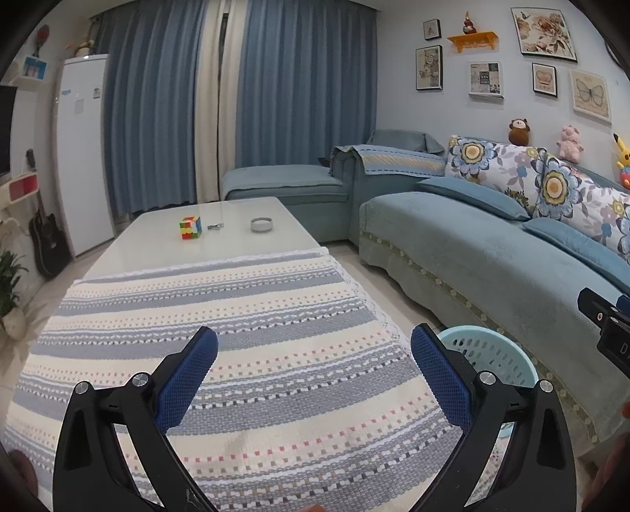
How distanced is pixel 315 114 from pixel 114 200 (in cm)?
210.7

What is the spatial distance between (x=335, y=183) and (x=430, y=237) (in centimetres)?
69.9

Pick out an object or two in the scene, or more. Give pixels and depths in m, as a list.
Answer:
- table (236, 232): 0.712 m
- striped cloth (244, 338): 0.326 m

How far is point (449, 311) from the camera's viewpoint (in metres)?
0.805

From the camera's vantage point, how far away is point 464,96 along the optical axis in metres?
1.247

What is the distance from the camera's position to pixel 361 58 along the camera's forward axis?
1905 mm

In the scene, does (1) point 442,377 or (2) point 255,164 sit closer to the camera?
(1) point 442,377

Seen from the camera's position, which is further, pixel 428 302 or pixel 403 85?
pixel 403 85

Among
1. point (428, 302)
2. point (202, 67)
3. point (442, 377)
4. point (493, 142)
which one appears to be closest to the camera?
point (442, 377)

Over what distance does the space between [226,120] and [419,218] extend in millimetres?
1883

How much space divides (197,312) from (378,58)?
2.948m

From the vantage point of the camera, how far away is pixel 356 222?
1.407 metres

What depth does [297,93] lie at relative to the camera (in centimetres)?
191.4

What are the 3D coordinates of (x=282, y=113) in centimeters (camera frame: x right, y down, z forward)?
(-31.0, -137.9, 196.3)

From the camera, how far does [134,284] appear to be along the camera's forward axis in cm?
43.0

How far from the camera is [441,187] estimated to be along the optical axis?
3.710 ft

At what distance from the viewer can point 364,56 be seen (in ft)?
6.212

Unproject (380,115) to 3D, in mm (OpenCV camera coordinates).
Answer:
(704, -1564, 2213)
